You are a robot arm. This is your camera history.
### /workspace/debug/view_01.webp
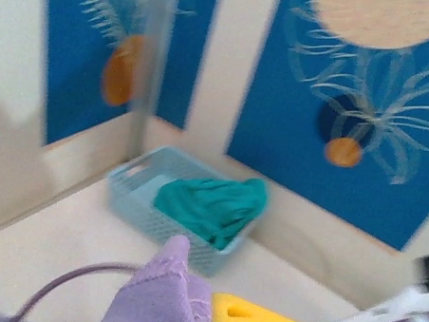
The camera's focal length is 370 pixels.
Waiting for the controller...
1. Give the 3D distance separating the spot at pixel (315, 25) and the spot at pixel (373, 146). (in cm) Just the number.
23.9
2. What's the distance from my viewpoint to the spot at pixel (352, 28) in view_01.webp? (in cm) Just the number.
63.7
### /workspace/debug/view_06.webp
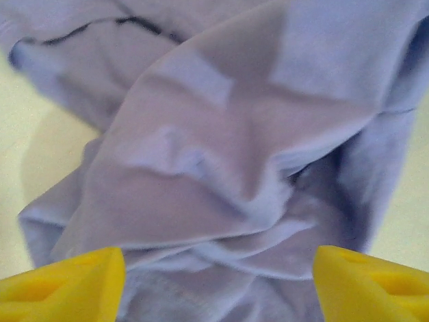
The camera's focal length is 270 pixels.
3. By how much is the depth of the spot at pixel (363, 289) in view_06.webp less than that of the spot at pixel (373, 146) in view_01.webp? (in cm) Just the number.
62.1
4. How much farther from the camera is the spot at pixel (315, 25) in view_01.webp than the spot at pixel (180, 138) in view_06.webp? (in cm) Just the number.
51.7
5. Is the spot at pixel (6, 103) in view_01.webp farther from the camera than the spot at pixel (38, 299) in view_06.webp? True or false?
true
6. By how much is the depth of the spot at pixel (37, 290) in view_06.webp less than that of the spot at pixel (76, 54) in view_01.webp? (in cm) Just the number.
59.3
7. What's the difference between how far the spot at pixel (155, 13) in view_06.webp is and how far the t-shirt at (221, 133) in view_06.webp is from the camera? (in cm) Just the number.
10.7
